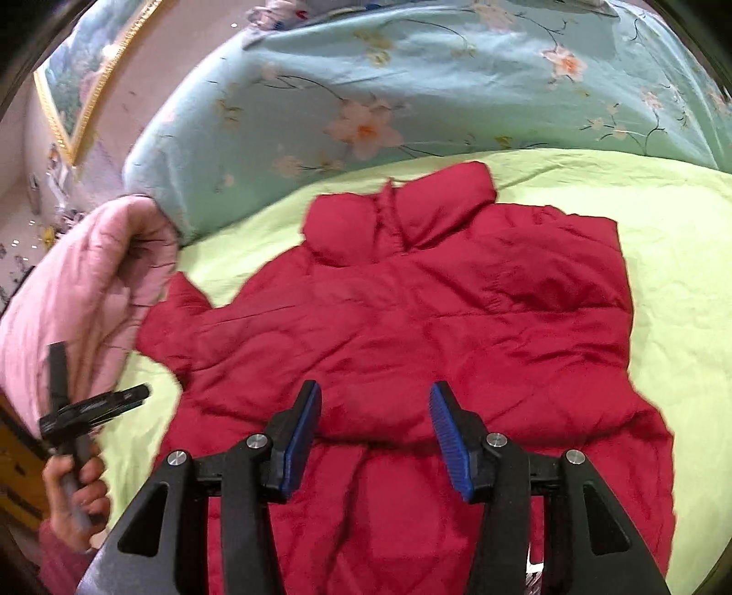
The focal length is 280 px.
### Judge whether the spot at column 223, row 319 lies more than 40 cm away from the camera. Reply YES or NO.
NO.

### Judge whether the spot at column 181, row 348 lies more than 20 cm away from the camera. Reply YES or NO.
YES.

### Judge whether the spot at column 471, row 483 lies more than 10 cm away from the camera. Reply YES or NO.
NO.

